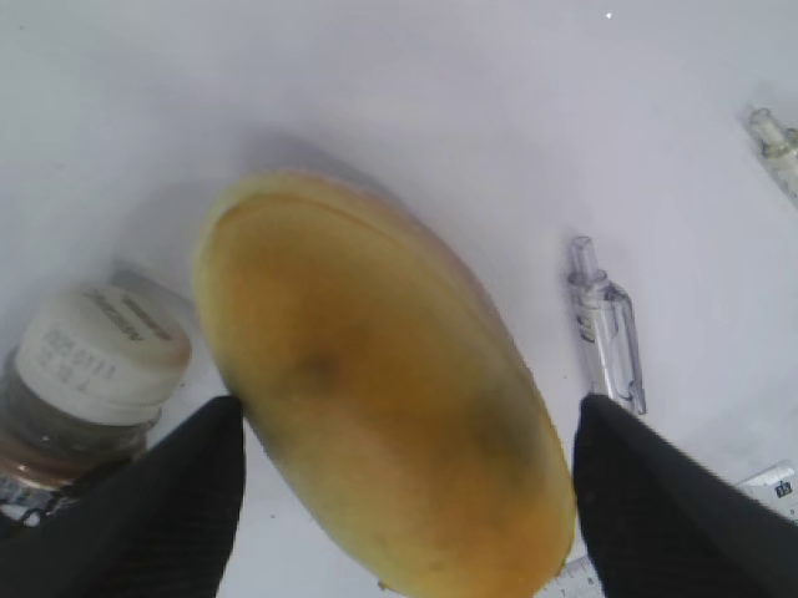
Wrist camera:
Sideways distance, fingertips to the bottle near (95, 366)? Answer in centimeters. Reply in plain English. To be in line with the bottle near (95, 366), the fingertips should slide 6.2 cm left.
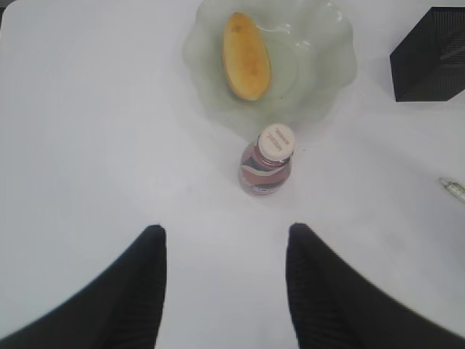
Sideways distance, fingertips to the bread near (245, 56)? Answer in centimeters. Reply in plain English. To be in line with the bread near (245, 56), the fingertips should slide 2.7 cm right.
